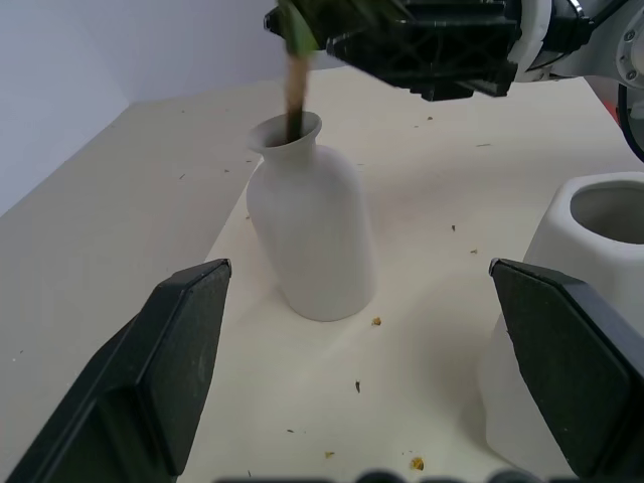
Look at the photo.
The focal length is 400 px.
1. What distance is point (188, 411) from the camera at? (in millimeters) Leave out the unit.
73
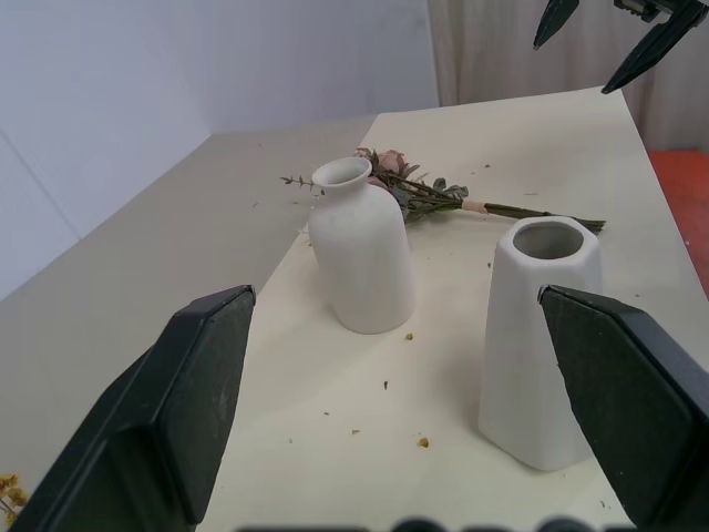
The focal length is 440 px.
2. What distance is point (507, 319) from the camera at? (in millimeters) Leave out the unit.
211
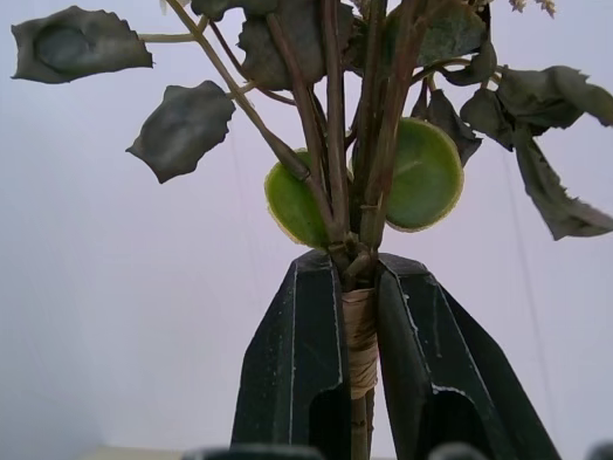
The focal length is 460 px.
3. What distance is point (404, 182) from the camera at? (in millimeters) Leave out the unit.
105
